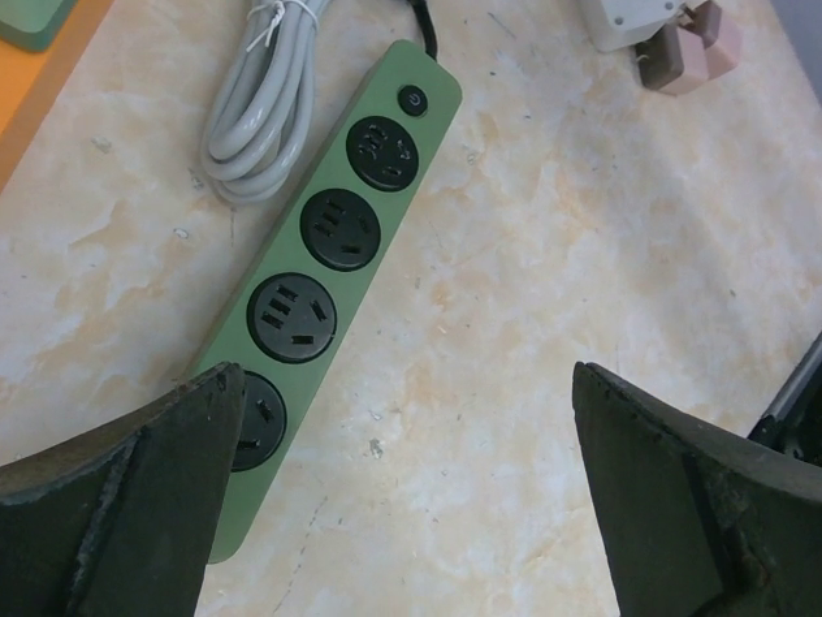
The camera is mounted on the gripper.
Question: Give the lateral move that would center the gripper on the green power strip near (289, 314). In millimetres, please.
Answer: 46 millimetres to the left, more or less.

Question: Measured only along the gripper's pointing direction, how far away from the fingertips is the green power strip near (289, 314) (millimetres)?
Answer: 58 millimetres ahead.

